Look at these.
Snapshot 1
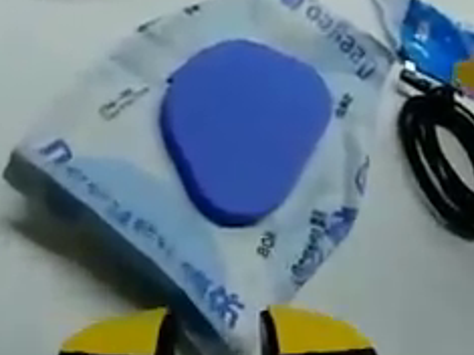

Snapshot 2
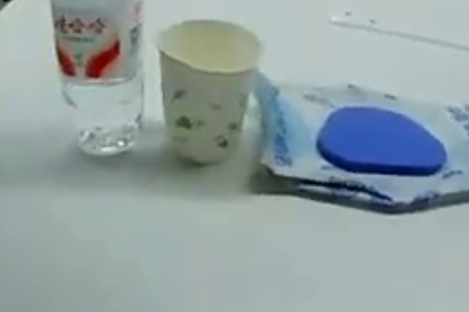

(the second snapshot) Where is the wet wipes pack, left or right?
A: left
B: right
B: right
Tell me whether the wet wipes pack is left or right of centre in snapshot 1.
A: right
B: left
B: left
